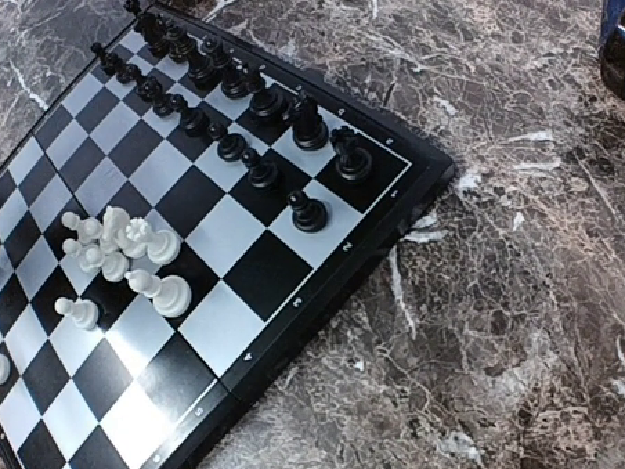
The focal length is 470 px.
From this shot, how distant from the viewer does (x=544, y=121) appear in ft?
0.711

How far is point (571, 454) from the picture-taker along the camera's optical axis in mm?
156

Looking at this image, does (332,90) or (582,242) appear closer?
(582,242)

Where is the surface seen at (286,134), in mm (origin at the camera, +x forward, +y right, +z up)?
(237, -13, 50)

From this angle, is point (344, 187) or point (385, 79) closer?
point (344, 187)

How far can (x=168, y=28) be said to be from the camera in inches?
11.61

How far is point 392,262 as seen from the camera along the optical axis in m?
0.212

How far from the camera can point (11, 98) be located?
1.276 feet

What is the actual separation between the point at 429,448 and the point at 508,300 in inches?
2.79

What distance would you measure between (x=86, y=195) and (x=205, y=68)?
0.343ft

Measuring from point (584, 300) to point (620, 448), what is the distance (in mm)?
66

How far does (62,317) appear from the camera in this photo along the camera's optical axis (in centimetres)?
23.7

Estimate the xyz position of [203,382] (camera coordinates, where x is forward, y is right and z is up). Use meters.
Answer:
(0.198, -0.048, -0.064)

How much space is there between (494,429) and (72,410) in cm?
20.3

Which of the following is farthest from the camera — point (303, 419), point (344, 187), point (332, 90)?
point (332, 90)

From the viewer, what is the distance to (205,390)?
0.196 metres

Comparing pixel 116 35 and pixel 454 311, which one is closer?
pixel 454 311

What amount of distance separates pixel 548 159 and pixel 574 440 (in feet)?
0.427

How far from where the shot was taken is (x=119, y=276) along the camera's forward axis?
0.229m

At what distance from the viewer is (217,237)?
8.85 inches

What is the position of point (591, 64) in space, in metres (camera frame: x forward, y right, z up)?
(0.222, 0.153, 0.098)

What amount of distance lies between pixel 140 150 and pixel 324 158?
11.7 centimetres

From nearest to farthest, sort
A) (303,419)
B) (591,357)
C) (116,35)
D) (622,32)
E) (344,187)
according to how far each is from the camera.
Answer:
(622,32) < (591,357) < (303,419) < (344,187) < (116,35)
